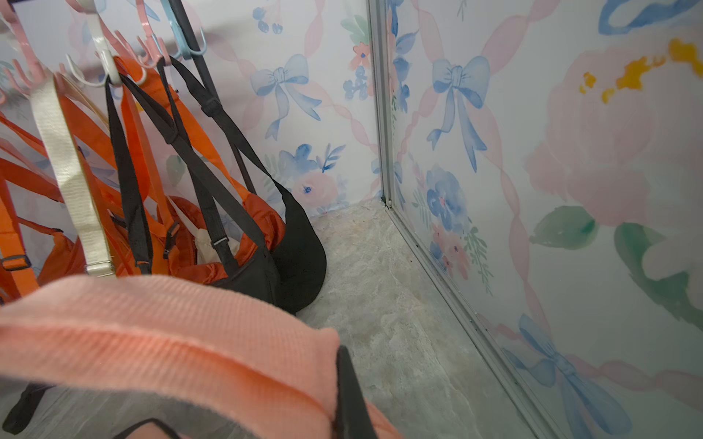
Operator: What distance is point (x=281, y=61) from the camera at?
Robot: Around 58.2 cm
Operator: What distance is point (x=208, y=153) from the camera at?
Robot: Around 43.9 cm
Operator: What distance is point (x=604, y=398) from the camera at?
Robot: Around 29.0 cm
Operator: What distance is point (x=268, y=112) from the camera at?
Robot: Around 63.5 cm
